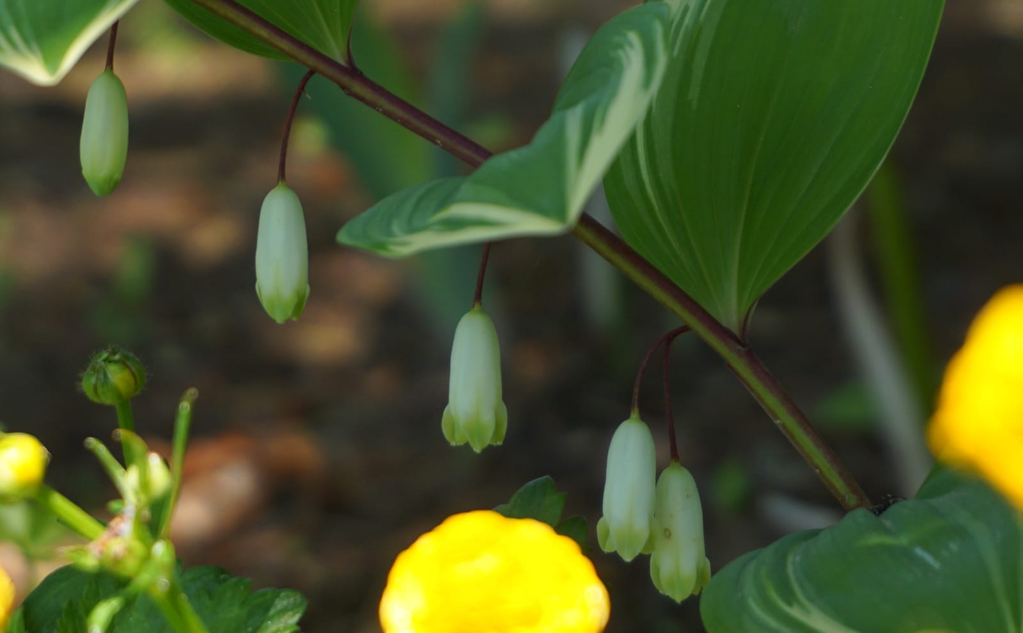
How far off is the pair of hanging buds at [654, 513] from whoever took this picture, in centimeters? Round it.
23 cm.
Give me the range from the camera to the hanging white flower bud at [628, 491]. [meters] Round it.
0.23 m.
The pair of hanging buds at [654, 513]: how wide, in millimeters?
16 mm.
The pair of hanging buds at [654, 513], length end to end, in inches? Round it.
1 in.
